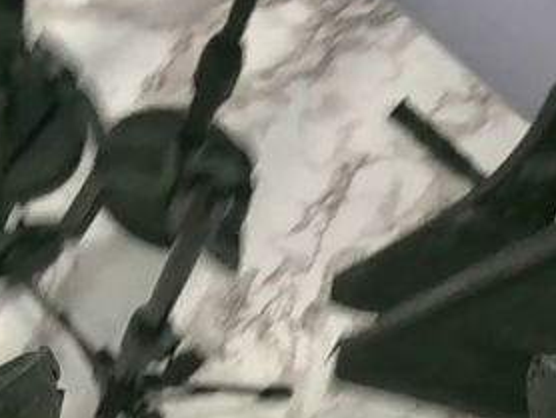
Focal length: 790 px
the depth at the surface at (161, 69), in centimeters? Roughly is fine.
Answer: approx. 60 cm
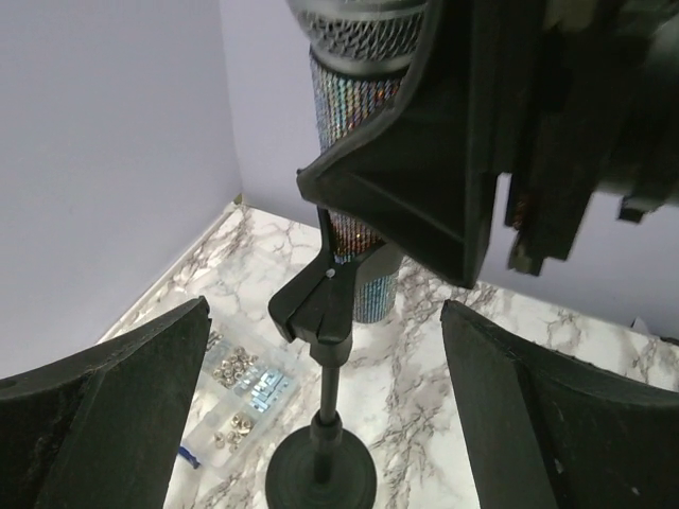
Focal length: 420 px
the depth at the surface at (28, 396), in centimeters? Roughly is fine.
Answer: approx. 7 cm
